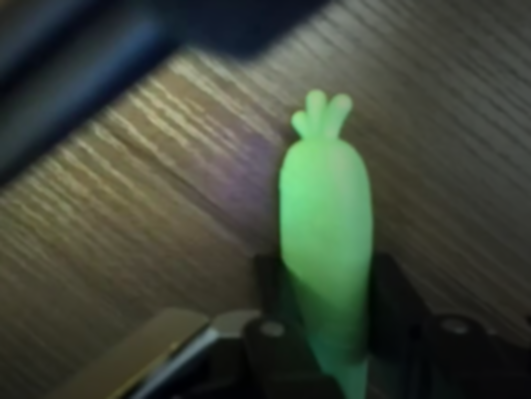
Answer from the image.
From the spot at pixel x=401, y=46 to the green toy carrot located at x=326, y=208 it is 1.8 inches.
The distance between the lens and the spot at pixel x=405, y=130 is 6.8 inches.
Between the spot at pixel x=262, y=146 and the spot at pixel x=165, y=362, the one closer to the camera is the spot at pixel x=165, y=362.
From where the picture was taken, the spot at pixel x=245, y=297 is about 6.9 inches away.
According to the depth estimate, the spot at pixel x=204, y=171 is 6.7 inches from the camera.
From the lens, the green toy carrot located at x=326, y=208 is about 6.2 inches away.
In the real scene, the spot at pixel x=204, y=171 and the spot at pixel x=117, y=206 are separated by 1.0 inches, point to point.
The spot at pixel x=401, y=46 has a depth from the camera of 6.7 inches.
